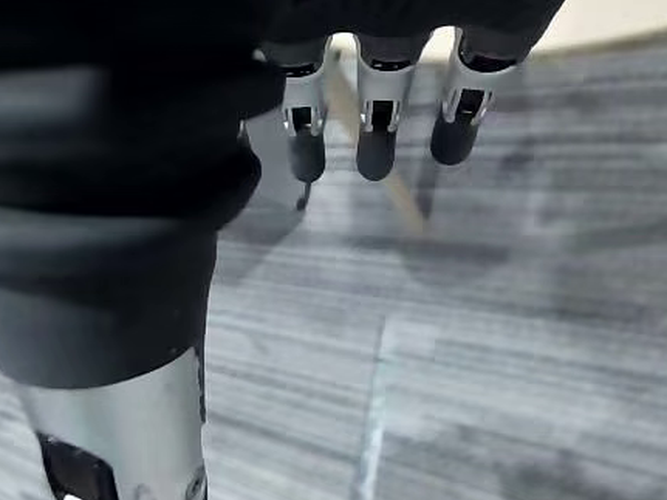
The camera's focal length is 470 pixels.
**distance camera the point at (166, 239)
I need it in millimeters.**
65 millimeters

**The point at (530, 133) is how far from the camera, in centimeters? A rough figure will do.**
66 centimeters

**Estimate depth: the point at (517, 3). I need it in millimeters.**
68 millimeters

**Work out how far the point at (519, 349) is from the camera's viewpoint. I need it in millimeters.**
587 millimeters

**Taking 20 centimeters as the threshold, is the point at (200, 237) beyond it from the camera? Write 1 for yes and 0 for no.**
0

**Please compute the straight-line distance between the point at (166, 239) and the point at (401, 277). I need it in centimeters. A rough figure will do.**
63 centimeters

